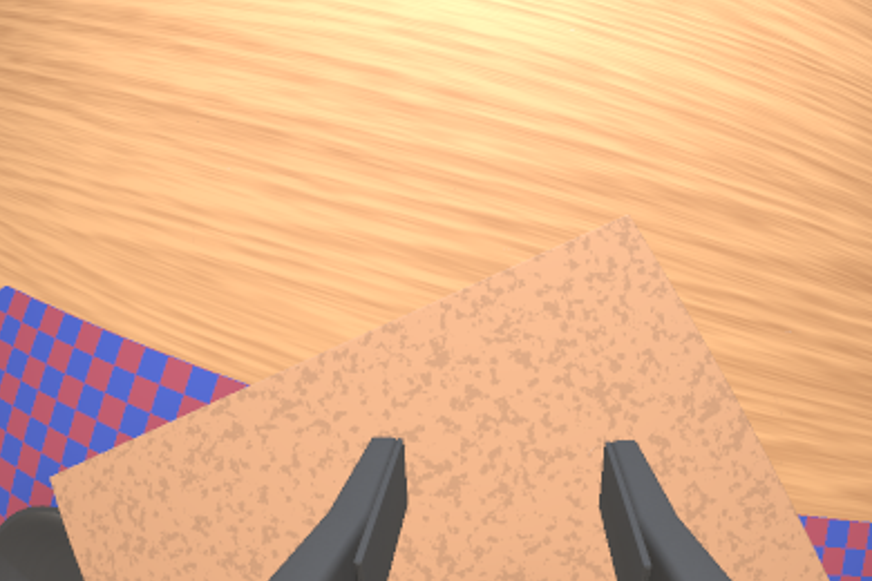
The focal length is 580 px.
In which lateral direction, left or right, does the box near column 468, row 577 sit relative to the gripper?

left

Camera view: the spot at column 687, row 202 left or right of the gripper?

right

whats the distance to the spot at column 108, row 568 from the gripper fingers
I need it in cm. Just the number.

15.5

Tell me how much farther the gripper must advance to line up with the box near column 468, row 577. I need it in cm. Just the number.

3.4

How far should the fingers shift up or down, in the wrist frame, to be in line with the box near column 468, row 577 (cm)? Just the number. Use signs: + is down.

6.2

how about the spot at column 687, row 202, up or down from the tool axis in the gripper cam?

up

